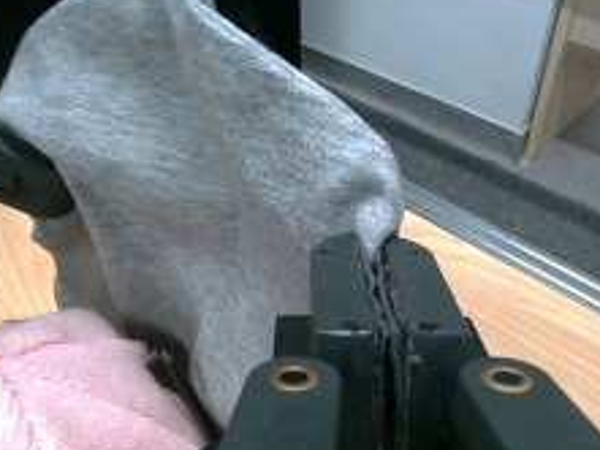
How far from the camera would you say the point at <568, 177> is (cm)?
141.6 cm
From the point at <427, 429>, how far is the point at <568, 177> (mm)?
1489 mm
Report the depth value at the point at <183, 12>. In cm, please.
14.4 cm
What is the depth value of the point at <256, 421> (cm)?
6.1 cm
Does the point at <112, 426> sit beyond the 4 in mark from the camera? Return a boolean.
True
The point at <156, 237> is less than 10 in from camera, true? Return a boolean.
True
